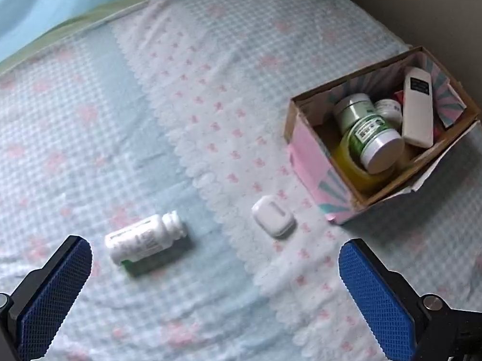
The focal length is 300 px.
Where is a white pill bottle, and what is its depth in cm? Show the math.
Position in the image: (156, 233)
Edges: (138, 221), (152, 254)
Apparent span = sqrt((152 - 138)^2 + (254 - 221)^2) = 36 px
True span: about 4.6 cm
Depth = focal length * true span / apparent span = 300 * 4.6 / 36 = 38.3 cm
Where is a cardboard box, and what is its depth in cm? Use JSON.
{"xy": [310, 134], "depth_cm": 35.6}
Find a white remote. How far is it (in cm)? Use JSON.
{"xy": [417, 91], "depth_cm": 41.3}
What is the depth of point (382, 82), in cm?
44.0
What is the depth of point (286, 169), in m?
0.441
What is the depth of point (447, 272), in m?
0.326
